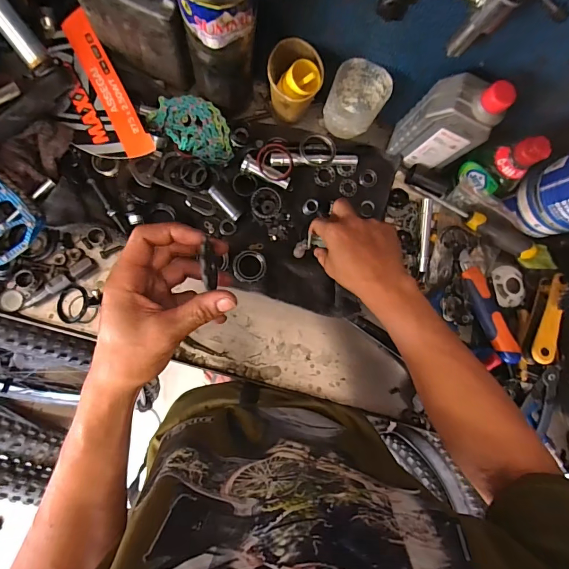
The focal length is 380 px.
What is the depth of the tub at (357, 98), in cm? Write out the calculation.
Endpoints: (372, 62), (343, 139)
Real span ~ 11.2 cm
Span in the image = sqrt((372 - 343)**2 + (139 - 62)**2) = 82 px
Distance from the camera = focal length * real span / span in the image = 380 * 11.2 / 82 = 51.9 cm
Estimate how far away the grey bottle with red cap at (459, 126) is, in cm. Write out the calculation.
Endpoints: (387, 153), (514, 87)
Real span ~ 18.2 cm
Span in the image = sqrt((514 - 387)**2 + (153 - 87)**2) = 143 px
Distance from the camera = focal length * real span / span in the image = 380 * 18.2 / 143 = 48.4 cm
